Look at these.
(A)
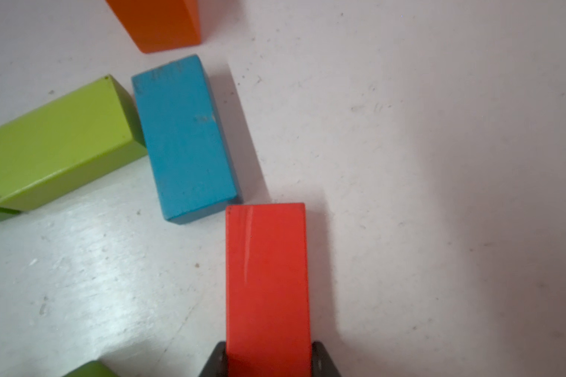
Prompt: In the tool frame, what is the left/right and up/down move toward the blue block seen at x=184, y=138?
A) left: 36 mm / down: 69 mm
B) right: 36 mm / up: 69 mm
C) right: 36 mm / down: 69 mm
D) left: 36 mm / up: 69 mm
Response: D

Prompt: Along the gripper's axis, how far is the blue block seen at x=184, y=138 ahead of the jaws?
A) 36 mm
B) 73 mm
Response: A

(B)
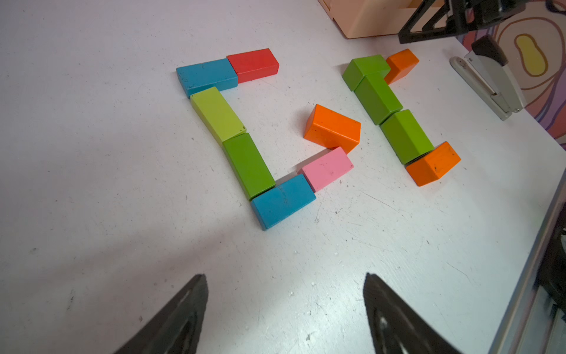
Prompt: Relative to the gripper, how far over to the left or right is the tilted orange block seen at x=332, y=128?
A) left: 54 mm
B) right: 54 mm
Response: B

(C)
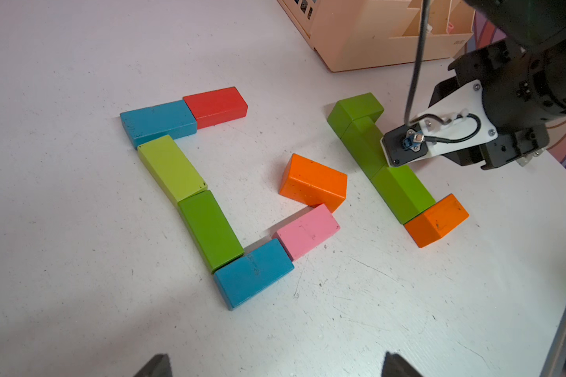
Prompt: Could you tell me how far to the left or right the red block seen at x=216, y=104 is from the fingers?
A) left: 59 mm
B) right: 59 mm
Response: A

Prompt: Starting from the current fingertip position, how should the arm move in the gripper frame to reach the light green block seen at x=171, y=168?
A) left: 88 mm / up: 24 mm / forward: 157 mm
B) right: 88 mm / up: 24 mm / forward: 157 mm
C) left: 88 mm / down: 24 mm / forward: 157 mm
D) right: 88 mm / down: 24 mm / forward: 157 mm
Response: A

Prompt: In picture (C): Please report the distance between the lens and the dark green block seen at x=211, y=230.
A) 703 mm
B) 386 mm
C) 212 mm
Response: C

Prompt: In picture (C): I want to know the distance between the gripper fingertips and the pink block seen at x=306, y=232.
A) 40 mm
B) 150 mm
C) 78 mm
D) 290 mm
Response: B

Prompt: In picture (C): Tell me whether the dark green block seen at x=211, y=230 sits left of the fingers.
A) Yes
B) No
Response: A

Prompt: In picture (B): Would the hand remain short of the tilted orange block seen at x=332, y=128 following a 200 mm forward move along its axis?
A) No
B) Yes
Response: A

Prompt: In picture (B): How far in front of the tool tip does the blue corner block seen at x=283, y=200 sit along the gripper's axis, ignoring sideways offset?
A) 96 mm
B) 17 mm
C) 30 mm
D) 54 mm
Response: A

